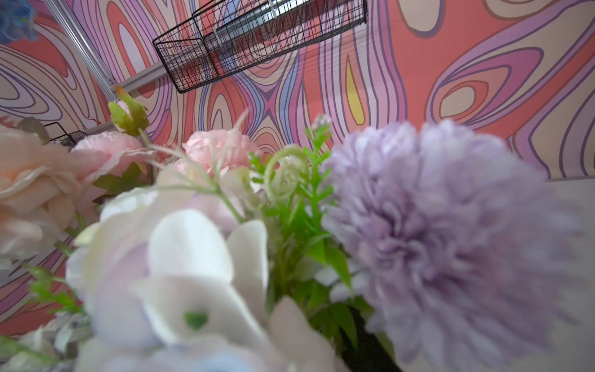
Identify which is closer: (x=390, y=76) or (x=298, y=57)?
(x=390, y=76)

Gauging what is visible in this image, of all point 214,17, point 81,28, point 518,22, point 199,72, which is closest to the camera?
point 518,22

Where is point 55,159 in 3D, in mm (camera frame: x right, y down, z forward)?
(-142, -15, 128)

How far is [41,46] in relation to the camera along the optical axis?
0.578m

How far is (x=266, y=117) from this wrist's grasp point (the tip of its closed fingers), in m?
0.564

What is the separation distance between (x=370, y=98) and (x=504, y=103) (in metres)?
0.249

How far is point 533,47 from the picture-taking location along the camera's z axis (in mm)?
363

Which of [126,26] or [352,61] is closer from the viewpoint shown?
[352,61]

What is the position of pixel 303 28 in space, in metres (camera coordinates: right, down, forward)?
(0.039, -0.327, 0.464)

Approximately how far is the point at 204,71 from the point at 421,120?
0.568 meters

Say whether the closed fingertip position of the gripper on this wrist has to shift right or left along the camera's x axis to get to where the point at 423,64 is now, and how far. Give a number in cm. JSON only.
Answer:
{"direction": "right", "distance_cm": 28.4}

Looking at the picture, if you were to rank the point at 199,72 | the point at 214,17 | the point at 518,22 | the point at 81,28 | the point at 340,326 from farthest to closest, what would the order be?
the point at 81,28 → the point at 199,72 → the point at 214,17 → the point at 518,22 → the point at 340,326

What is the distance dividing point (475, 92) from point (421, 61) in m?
0.122

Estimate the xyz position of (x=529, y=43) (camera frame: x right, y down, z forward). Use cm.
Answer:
(42.4, -23.0, 36.3)

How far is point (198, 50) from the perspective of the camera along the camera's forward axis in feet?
1.727

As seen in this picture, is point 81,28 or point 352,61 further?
point 81,28

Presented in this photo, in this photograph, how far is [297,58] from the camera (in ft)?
1.641

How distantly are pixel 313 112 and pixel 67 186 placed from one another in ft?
1.658

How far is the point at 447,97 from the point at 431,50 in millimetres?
97

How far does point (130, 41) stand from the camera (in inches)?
24.20

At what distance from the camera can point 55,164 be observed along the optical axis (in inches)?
5.01

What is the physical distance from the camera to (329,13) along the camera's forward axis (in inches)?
17.14

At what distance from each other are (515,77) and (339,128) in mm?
332

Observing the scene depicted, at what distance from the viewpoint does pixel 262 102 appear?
58.6 centimetres

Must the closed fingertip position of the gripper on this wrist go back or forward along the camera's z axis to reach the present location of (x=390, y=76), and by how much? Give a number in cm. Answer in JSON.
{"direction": "forward", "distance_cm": 36.0}

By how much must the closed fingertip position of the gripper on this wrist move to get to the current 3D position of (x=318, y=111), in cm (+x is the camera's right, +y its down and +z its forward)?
(8.7, -23.2, 45.2)

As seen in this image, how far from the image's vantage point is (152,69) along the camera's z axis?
604 mm
